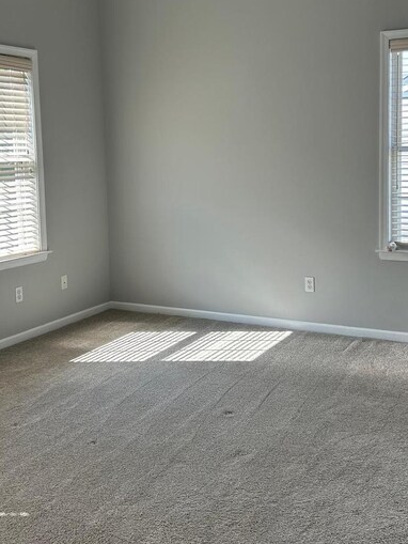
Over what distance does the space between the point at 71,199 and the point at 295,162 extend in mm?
1874

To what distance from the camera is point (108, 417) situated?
12.1ft

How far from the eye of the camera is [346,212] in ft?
15.7

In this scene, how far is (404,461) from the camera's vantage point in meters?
3.11

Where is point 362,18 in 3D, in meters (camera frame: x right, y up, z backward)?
(1.11, 1.77, -4.46)

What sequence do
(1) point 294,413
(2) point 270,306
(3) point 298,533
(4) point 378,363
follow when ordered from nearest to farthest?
(3) point 298,533 < (1) point 294,413 < (4) point 378,363 < (2) point 270,306

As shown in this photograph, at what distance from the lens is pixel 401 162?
15.0 feet

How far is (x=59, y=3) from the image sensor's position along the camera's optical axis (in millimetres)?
5090

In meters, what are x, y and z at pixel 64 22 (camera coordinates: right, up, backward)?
(-1.12, 1.99, -5.16)

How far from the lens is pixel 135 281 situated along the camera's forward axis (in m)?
5.86

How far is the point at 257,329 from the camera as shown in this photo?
5194 millimetres

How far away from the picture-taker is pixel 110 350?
484cm

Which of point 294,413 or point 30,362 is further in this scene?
point 30,362

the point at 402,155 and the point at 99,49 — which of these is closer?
the point at 402,155

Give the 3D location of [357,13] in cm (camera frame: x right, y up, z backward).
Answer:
(108, 181, -447)

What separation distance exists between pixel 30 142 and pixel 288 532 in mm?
3516

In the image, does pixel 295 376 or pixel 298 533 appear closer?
pixel 298 533

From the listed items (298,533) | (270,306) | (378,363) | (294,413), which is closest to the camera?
(298,533)

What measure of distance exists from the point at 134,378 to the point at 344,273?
174 cm

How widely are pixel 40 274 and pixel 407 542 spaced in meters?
3.52

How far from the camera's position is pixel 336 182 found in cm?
478

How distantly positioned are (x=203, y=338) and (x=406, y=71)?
2.41 m

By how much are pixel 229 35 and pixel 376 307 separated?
7.68 feet
